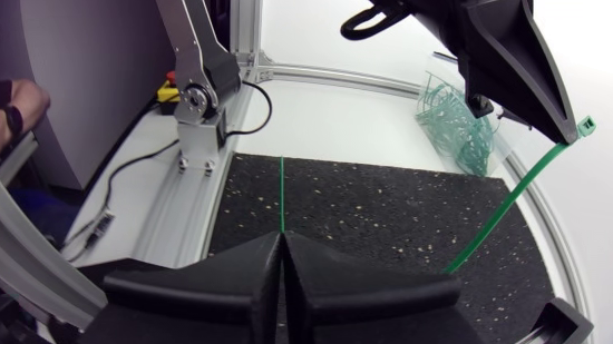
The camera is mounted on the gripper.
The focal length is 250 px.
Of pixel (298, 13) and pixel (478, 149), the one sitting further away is pixel (298, 13).
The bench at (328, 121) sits 54 centimeters from the camera.
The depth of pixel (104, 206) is 28 centimeters.
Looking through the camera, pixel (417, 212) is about 36 centimeters away.
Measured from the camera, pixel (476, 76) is 12 centimeters away.
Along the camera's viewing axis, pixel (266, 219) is 32 centimeters out.
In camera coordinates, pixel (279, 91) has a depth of 61 centimeters.
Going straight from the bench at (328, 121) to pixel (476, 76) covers 42 centimeters.
